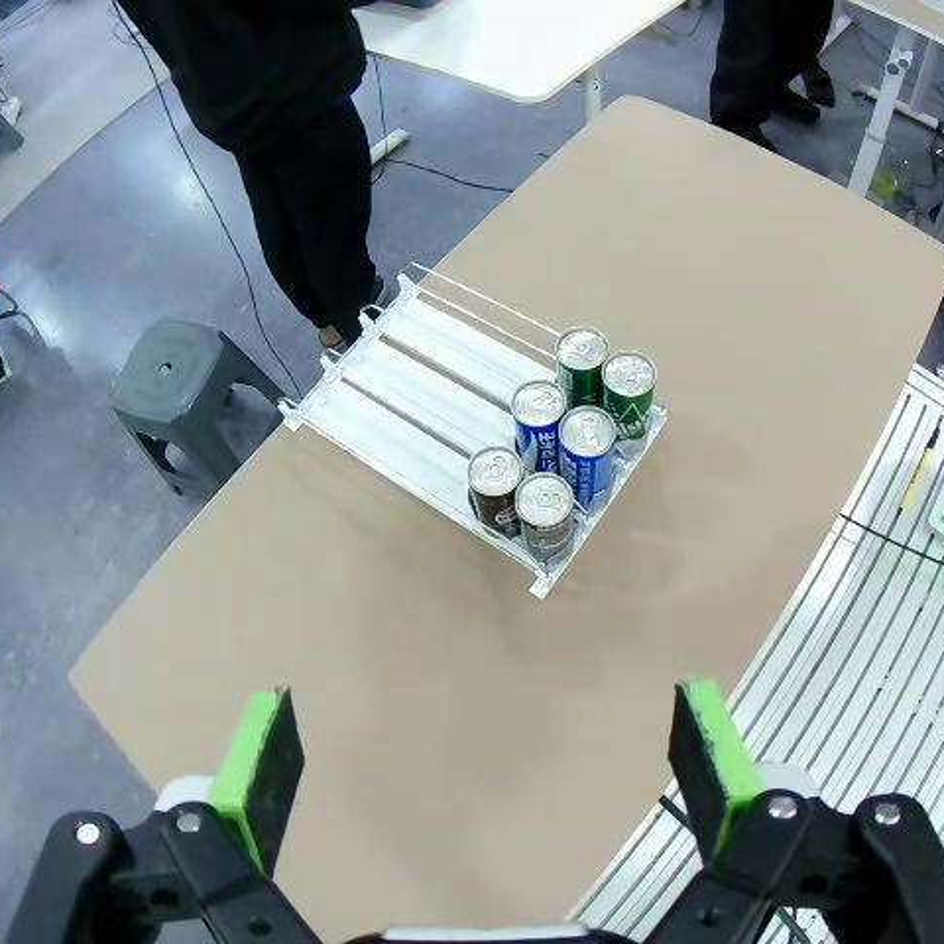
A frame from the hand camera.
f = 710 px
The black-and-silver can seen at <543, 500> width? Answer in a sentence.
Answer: It's about 1.8 inches across.
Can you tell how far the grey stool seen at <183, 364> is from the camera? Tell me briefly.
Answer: 58.7 inches from the camera.
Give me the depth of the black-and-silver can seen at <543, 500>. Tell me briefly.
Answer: Estimated at 24.5 inches.
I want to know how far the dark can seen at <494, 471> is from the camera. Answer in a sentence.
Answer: The camera is 25.2 inches from the dark can seen at <494, 471>.
